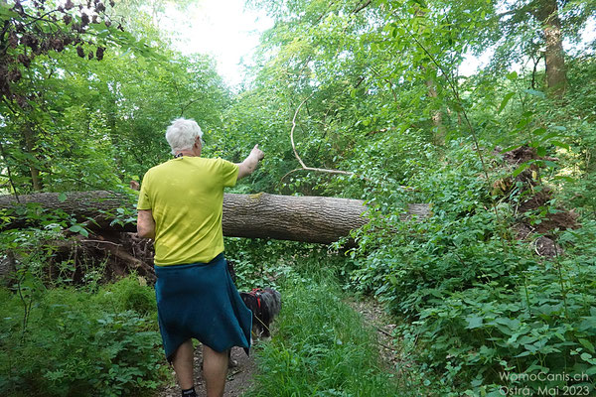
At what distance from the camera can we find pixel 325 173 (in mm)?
7730

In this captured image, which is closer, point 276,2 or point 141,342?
point 141,342

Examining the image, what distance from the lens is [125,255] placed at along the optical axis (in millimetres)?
5691

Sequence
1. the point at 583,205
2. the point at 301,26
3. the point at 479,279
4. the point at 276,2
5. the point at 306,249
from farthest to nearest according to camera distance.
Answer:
the point at 276,2, the point at 301,26, the point at 306,249, the point at 583,205, the point at 479,279

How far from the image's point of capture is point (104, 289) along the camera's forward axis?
4328 millimetres

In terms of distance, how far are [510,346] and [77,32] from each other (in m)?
3.66

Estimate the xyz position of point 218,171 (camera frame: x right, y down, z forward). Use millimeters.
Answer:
(-556, -190, 2293)

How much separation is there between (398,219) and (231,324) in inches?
98.2

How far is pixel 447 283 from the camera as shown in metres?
3.15

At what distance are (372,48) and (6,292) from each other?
16.4 ft

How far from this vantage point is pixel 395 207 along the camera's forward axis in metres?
3.99

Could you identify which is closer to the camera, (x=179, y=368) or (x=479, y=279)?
(x=179, y=368)

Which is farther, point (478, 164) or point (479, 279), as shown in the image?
point (478, 164)

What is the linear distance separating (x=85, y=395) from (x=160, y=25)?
53.1ft

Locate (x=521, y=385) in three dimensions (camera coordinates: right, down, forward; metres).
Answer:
(1.34, 1.12, 1.98)

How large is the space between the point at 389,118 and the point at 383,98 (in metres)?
2.41

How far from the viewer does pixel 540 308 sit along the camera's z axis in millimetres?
2160

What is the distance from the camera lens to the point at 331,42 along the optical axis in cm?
757

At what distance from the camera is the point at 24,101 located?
95.3 inches

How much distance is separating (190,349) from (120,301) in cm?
207

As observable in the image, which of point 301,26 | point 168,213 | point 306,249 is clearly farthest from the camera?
point 301,26

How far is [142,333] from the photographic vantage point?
3230 mm

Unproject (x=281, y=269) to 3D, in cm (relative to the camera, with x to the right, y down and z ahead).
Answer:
(-27, 119, 552)
